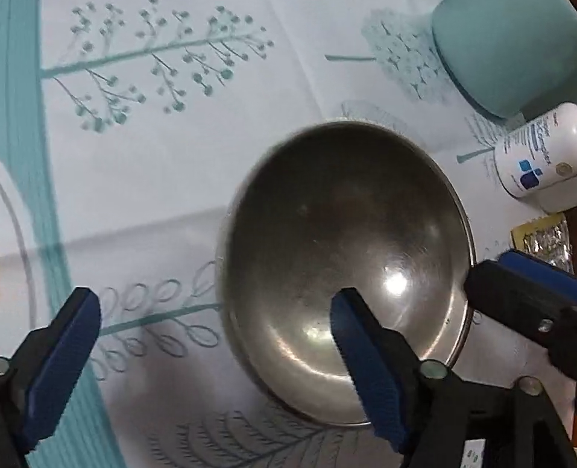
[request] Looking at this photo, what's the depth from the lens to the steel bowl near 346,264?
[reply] 14.4 cm
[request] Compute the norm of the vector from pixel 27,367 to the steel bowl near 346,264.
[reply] 11.4 cm
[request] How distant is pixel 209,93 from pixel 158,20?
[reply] 5.4 cm
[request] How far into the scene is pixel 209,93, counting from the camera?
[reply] 17.1 cm
